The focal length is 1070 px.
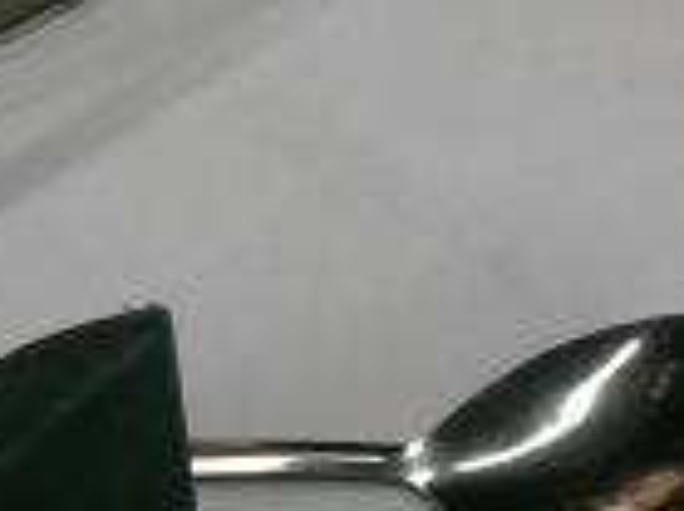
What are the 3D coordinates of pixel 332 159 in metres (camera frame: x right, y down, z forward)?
(-0.001, -0.017, 0.191)

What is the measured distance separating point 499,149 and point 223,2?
0.06 meters

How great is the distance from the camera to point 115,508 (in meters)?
0.08

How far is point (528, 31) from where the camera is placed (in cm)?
21.3

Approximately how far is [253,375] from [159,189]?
0.04 m

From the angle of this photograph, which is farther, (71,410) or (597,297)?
(597,297)

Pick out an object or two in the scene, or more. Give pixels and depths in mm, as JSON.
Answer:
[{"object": "spoon", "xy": [607, 434], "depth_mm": 139}]

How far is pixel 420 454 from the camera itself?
150mm

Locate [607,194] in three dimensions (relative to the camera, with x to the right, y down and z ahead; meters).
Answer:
(0.046, -0.011, 0.183)

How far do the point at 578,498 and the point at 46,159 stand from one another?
0.350 ft

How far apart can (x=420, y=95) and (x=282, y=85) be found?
2.5 centimetres

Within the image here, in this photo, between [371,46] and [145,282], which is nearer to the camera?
[145,282]

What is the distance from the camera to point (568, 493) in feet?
0.45

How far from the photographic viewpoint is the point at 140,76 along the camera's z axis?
206 millimetres

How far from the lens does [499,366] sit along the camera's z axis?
0.527 feet

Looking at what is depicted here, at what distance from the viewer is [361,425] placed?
0.513 feet

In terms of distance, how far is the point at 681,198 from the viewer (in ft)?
0.60

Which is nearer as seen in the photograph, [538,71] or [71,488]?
[71,488]
